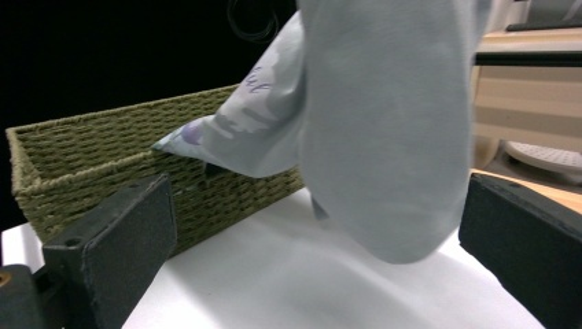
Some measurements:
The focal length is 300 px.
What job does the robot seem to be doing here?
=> Moving a cloth at a basket.
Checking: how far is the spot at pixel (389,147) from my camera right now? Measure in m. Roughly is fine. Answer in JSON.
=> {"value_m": 0.15}
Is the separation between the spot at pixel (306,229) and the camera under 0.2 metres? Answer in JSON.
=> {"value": false}
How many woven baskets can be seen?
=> One basket.
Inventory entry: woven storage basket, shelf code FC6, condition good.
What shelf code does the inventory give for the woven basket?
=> The inventory gives its shelf code as FC6.
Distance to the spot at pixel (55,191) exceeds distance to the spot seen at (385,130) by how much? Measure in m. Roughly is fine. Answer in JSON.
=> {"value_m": 0.09}
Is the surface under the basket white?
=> Yes, the surface under it is white.
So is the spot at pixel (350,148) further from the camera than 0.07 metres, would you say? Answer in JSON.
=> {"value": true}
